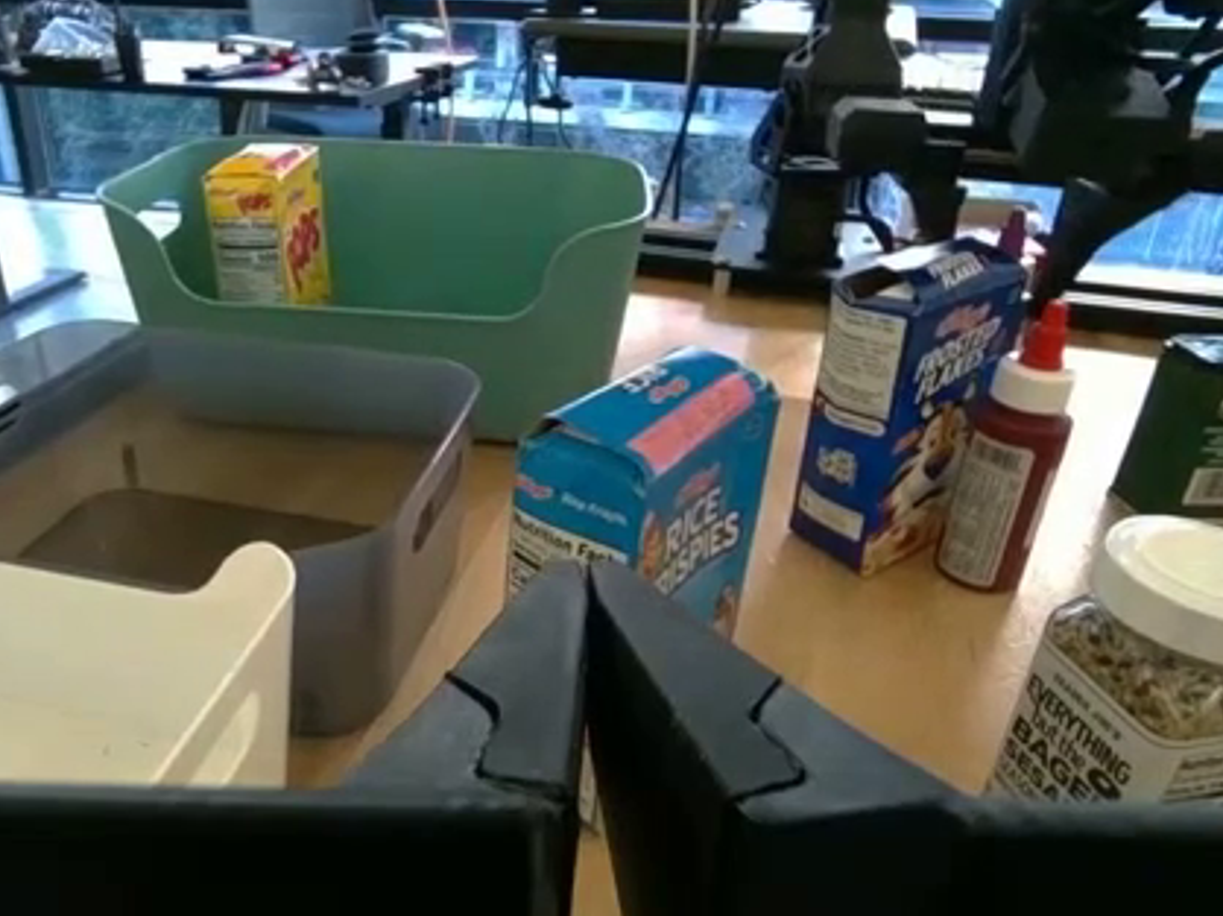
<question>Given that the blue cereal box at (926, 311) won't move, must the grey bin at (133, 446) go left or right to reach it?</question>
<answer>Right</answer>
<question>Imagine the robot picked up the teal bin at (484, 232) and placed it at the white-lidded jar at (1160, 706). Would it have moved the object closer to the camera or farther from the camera?</question>
<answer>Closer</answer>
<question>To reach the blue cereal box at (926, 311) in this image, which way should the white-lidded jar at (1160, 706) go vertically?</question>
<answer>Up</answer>
